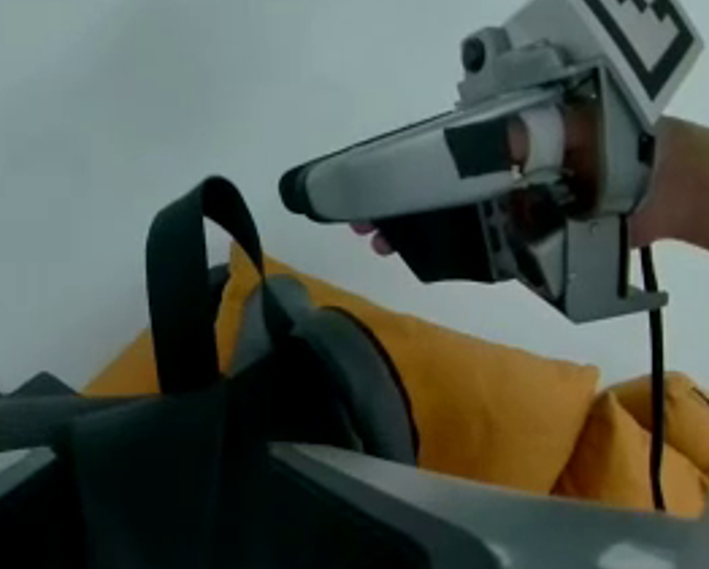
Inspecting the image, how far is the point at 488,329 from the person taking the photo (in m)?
0.745

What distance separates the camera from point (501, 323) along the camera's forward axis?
74.5 centimetres

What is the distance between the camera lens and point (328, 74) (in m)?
0.588

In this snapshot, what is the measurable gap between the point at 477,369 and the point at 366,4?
1.732 ft

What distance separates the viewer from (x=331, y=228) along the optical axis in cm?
65.9

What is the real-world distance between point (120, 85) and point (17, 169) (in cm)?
27.0

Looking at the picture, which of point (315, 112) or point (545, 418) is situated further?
point (315, 112)

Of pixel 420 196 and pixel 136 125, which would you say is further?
pixel 136 125

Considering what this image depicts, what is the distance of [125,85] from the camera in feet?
1.793

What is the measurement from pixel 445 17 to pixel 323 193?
57.2cm

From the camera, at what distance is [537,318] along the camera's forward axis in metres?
0.751

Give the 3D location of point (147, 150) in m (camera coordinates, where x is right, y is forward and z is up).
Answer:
(-0.324, 0.585, 0.224)

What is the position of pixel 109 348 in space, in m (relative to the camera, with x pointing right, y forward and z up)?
(-0.470, 0.703, -0.137)

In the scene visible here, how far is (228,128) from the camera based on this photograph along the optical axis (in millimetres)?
593

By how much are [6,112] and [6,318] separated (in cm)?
45.4

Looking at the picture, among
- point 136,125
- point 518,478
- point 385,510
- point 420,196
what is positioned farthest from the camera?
point 136,125

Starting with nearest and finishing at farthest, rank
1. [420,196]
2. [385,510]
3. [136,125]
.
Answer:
[385,510]
[420,196]
[136,125]

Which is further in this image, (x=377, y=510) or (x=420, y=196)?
(x=420, y=196)

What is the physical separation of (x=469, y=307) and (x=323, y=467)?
2.246ft

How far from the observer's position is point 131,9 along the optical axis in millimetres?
509

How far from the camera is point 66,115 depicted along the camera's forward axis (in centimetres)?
54.4

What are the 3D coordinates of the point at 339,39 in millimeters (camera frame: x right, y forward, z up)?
(0, 574, 363)

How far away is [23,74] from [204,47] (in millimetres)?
354
